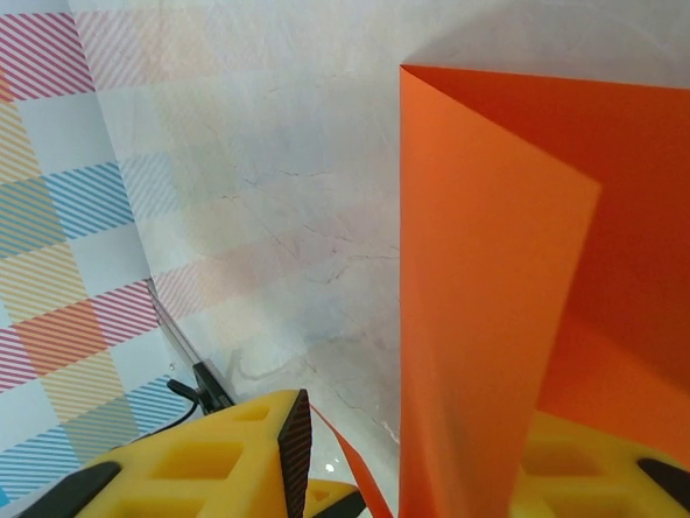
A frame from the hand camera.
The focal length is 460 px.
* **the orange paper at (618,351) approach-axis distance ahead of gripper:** 1 cm
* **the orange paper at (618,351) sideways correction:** 5 cm right
